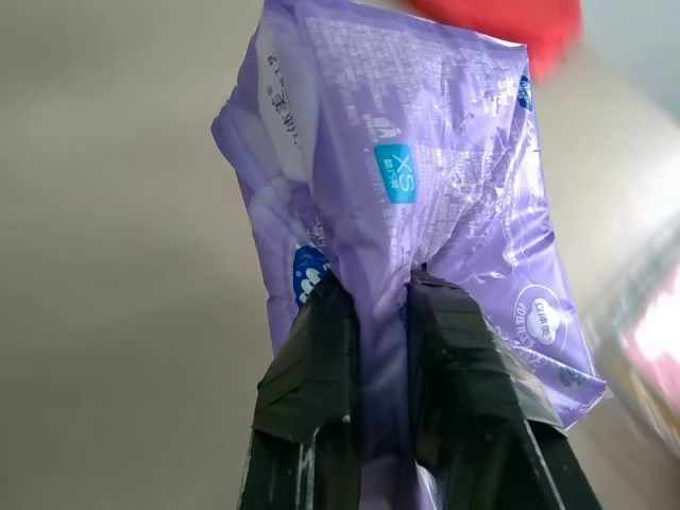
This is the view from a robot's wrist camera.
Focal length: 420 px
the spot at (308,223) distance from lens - 9.3 centimeters
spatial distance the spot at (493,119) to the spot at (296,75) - 5.6 centimeters
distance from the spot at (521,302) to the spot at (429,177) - 4.8 centimeters
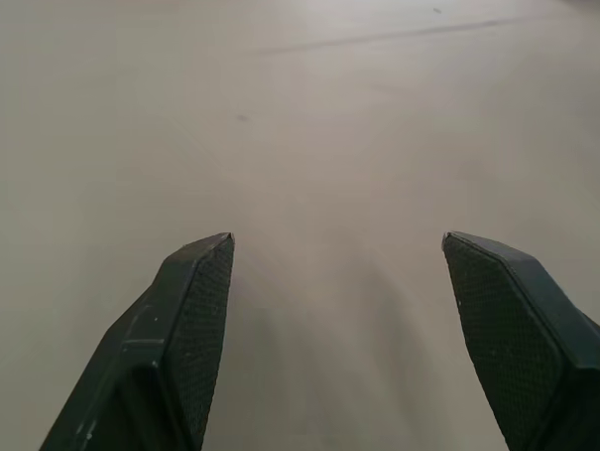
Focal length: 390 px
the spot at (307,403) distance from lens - 10.6 centimeters
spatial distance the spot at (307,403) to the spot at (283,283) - 3.9 centimeters
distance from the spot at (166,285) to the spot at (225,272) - 2.5 centimeters
